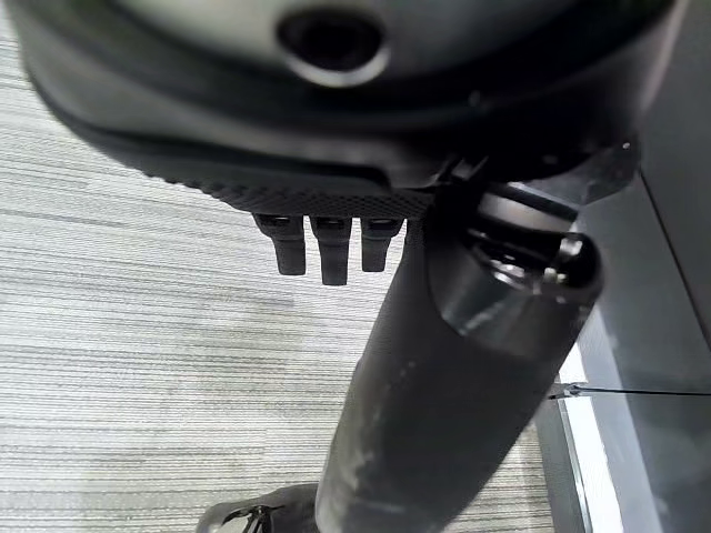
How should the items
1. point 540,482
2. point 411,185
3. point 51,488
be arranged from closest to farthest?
1. point 411,185
2. point 51,488
3. point 540,482

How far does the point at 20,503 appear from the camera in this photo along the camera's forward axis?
16.43 inches

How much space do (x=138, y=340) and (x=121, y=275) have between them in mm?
111

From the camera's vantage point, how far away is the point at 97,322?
1.697 ft

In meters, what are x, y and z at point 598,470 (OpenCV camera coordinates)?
(0.300, 0.250, 0.441)

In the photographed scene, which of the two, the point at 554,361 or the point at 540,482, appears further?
the point at 540,482

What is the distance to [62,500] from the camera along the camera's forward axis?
1.418 ft

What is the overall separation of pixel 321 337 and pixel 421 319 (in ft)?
1.794

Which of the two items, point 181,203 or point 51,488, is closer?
point 51,488

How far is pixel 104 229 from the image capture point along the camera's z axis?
1.858 feet

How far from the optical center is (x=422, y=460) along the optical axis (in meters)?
0.068

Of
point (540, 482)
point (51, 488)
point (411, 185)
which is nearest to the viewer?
point (411, 185)

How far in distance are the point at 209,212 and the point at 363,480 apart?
2.111 feet

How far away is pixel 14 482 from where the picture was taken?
0.424 metres

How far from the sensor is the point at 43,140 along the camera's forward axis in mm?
589

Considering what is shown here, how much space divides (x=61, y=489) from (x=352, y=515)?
22.60 inches

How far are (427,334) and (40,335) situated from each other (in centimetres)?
65.6

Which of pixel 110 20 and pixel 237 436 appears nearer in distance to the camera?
pixel 110 20

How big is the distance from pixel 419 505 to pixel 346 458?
0.019 m

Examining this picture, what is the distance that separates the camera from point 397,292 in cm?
6.8

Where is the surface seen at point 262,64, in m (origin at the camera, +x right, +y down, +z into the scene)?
(-0.014, -0.028, 0.045)

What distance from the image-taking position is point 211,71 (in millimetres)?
46

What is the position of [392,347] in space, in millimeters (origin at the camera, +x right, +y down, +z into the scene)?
(5, 13, 66)
